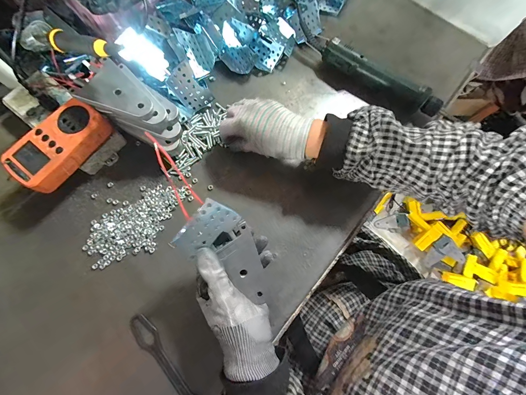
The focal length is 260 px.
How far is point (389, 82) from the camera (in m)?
0.411
